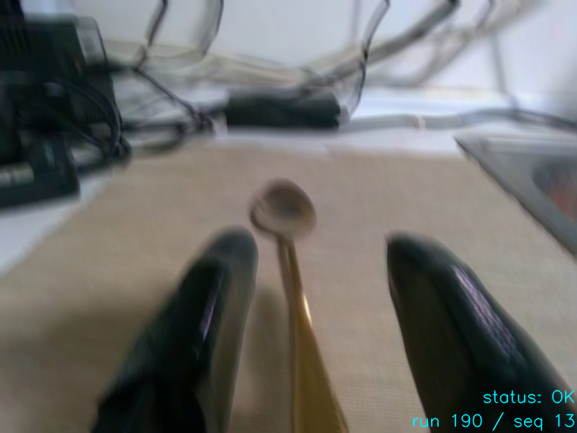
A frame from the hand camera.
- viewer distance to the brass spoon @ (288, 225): 241 millimetres
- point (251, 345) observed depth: 161 millimetres
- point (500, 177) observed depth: 327 millimetres
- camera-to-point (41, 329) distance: 167 millimetres
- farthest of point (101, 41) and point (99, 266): point (101, 41)
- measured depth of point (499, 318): 63 millimetres
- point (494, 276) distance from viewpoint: 206 millimetres
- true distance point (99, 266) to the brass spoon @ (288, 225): 116 millimetres
